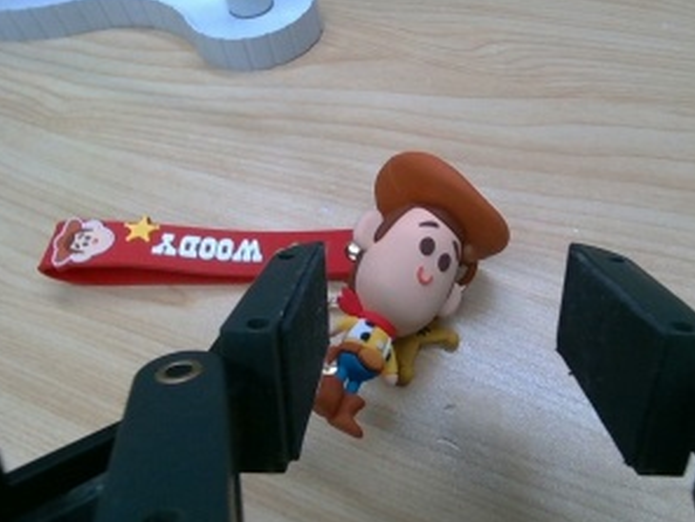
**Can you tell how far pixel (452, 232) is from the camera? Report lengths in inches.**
Roughly 5.2 in.

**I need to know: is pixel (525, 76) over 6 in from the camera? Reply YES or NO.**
YES.

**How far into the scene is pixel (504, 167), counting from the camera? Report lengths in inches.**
I'd say 7.0 in.

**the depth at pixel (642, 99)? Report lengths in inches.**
The depth is 7.4 in.

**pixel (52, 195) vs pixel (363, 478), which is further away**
Pixel (52, 195) is the more distant one.

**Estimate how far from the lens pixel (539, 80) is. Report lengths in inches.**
Maybe 7.9 in.

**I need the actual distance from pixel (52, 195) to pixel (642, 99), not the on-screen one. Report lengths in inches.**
My estimate is 8.9 in.

